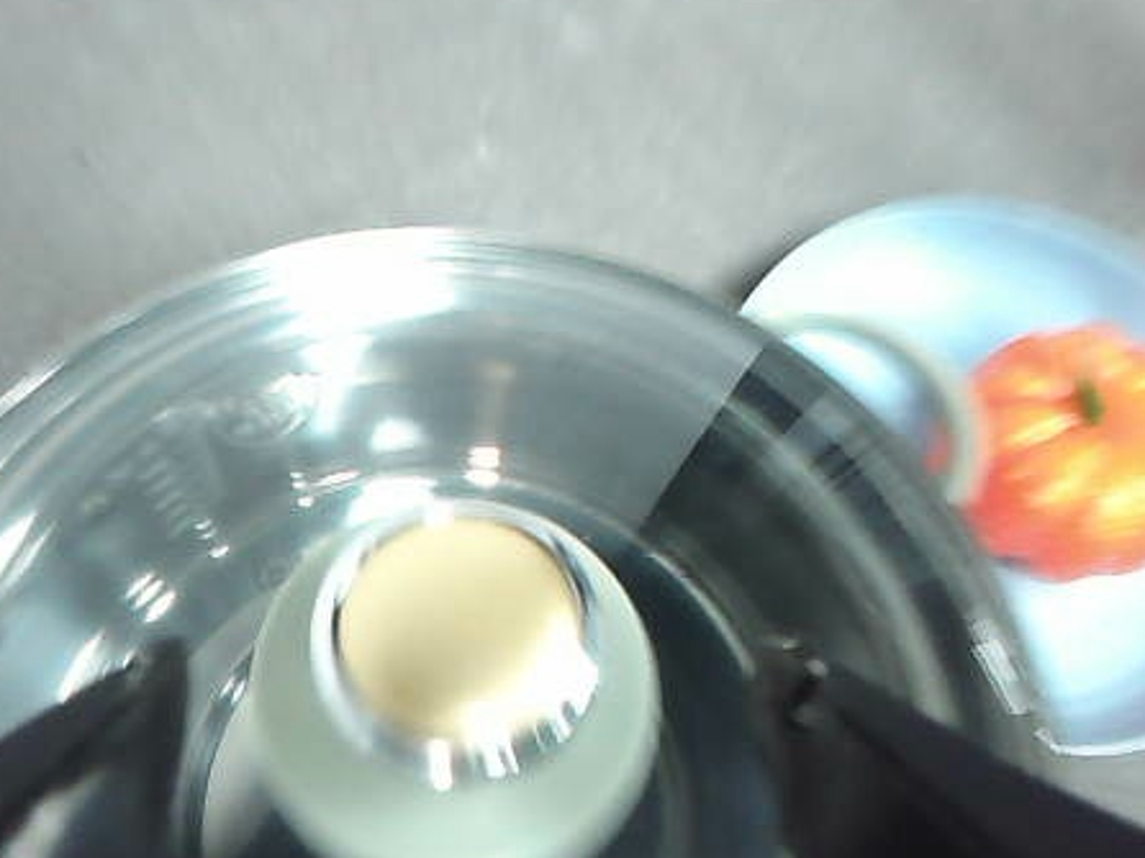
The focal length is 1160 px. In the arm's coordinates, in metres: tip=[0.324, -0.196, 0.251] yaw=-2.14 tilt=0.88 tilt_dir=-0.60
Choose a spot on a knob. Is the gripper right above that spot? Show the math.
Knob: at (460, 669)
Going straight down, the gripper lands at: (465, 785)
Gap right in the picture ≈ -0.001 m
Gap up in the picture ≈ 0.016 m
Picture right, in the arm's axes = (cos(yaw), sin(yaw)) = (cos(-2.14), sin(-2.14)) = (-0.539, -0.842)
Picture up, in the arm's axes = (-sin(yaw), cos(yaw)) = (0.842, -0.539)
Move = gap right × picture right + gap up × picture up = -0.001 × (-0.539, -0.842) + 0.016 × (0.842, -0.539) = (0.014, -0.008) m
Target = tip + move = (0.324, -0.196) + (0.014, -0.008) = (0.338, -0.204) m
Distance to move = √(0.014² + (-0.008)²) = 0.016 m
Lined up (within 0.02 m)? 0.016 < 0.02, so yes
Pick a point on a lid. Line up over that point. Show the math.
Lid: at (98, 563)
Going straight down, the gripper lands at: (465, 785)
Gap right in the picture ≈ -0.085 m
Gap up in the picture ≈ 0.070 m
Picture right, in the arm's axes = (cos(yaw), sin(yaw)) = (cos(-2.14), sin(-2.14)) = (-0.539, -0.842)
Picture up, in the arm's axes = (-sin(yaw), cos(yaw)) = (0.842, -0.539)
Move = gap right × picture right + gap up × picture up = -0.085 × (-0.539, -0.842) + 0.070 × (0.842, -0.539) = (0.105, 0.034) m
Target = tip + move = (0.324, -0.196) + (0.105, 0.034) = (0.429, -0.162) m
Distance to move = √(0.105² + 0.034²) = 0.110 m
Lined up before moving (within 0.02 m)? 0.110 ≥ 0.02, so no
